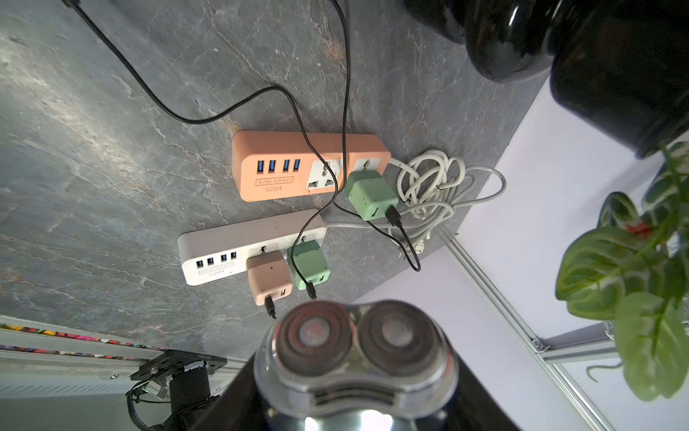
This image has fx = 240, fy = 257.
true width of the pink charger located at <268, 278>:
4.3 centimeters
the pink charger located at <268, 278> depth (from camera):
26.5 centimeters
